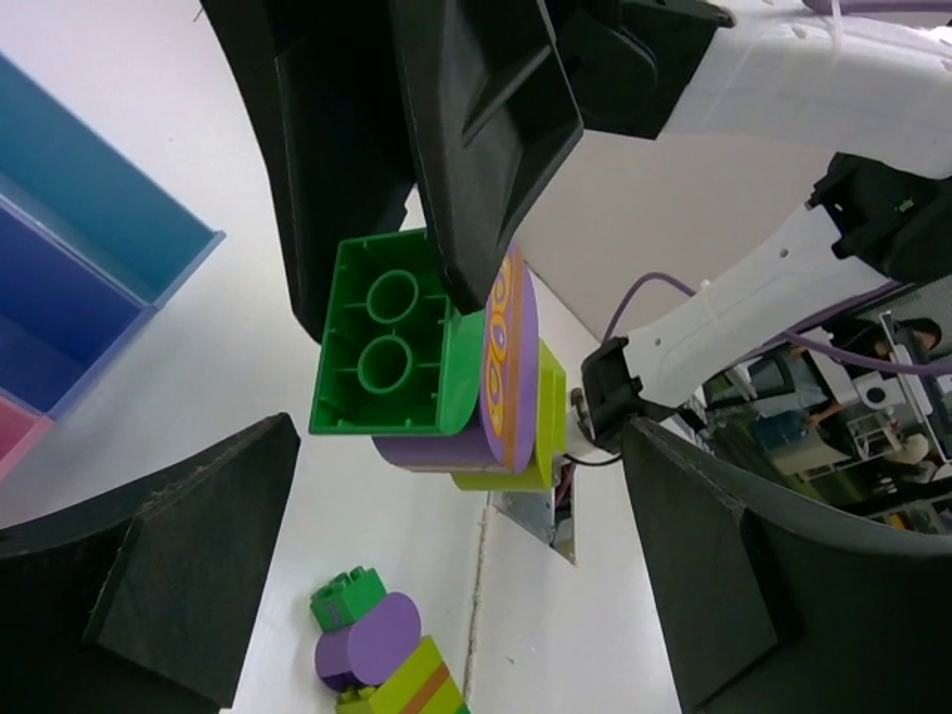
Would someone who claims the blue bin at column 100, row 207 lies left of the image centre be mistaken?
no
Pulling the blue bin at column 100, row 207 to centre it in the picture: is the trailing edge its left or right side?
left
